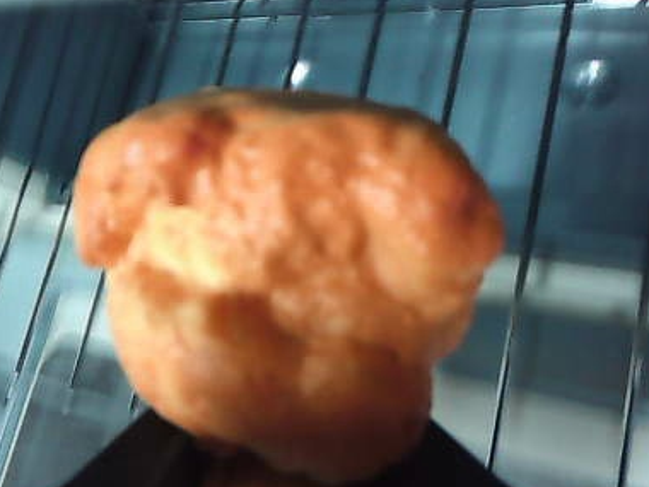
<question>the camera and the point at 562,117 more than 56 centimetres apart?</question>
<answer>no</answer>
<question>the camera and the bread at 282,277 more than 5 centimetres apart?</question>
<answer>yes</answer>
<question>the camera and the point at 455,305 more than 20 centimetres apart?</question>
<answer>no</answer>
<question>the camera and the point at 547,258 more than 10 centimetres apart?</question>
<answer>yes</answer>
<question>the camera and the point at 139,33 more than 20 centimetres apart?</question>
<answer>yes</answer>
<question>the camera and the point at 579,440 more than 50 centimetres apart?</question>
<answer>no</answer>
